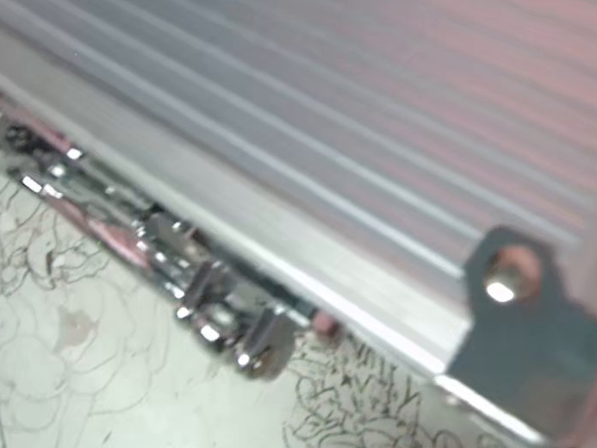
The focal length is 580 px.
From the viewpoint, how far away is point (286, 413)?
0.142 meters

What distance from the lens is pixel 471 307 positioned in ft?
0.221

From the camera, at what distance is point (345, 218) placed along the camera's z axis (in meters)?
0.079

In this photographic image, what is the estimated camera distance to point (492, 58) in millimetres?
80

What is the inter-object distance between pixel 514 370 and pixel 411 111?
3.6 centimetres

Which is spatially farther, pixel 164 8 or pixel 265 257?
pixel 164 8

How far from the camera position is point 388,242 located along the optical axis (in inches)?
2.97

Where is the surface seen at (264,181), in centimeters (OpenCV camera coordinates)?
(-0.4, -0.6, 8.6)

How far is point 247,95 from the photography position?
0.093 m

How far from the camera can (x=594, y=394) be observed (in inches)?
2.34

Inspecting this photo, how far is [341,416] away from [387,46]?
0.084 meters

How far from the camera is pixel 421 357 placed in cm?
6.8

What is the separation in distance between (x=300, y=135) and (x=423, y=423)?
7.5 centimetres

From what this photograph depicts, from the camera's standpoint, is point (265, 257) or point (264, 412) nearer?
point (265, 257)

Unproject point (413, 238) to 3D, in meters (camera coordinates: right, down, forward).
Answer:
(0.015, 0.002, 0.074)

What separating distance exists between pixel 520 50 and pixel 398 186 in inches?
1.00

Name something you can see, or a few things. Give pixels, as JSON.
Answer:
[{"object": "latches", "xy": [101, 200]}]

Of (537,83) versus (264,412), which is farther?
(264,412)
